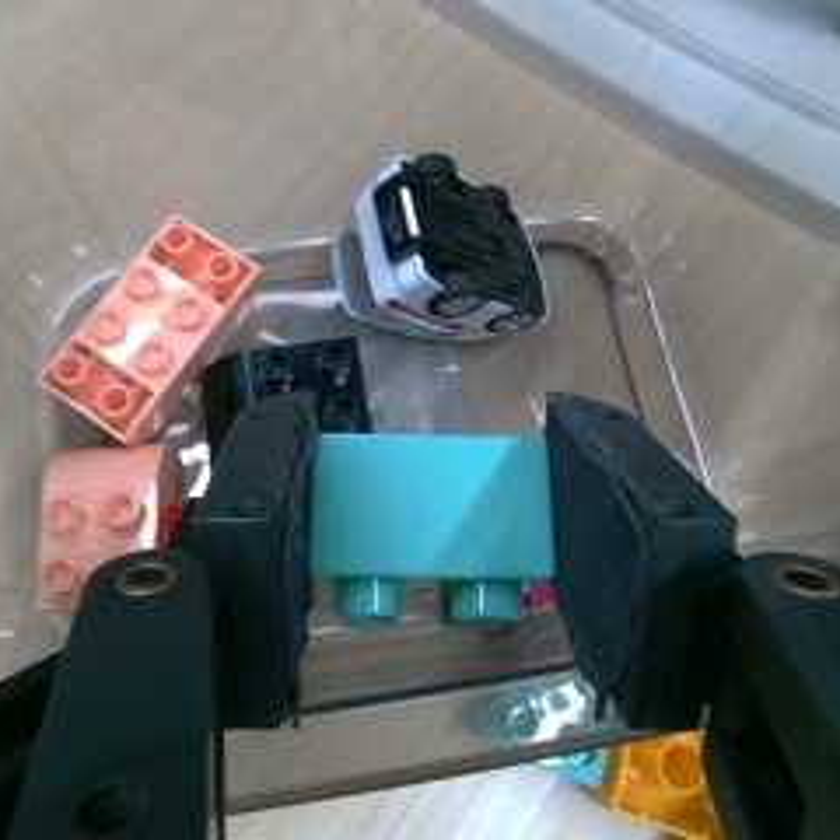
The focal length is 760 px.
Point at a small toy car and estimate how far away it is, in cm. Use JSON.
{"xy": [449, 285], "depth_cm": 19.5}
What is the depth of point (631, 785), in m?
0.19
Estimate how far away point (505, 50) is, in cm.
28.2
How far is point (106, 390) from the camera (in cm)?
21.0
